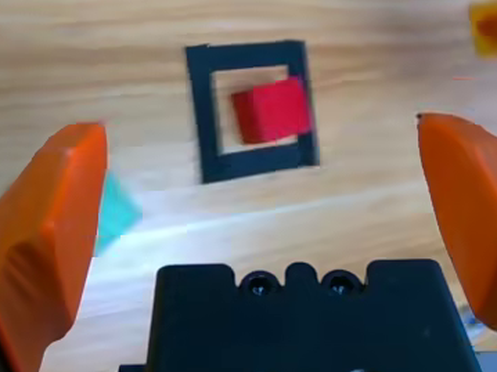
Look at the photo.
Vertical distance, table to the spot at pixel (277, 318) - 31.5 cm.
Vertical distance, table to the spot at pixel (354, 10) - 0.0 cm.
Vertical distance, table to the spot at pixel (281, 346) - 31.9 cm.
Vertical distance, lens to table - 38.6 cm.
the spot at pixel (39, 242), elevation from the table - 28.2 cm.
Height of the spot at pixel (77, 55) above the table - 0.0 cm.
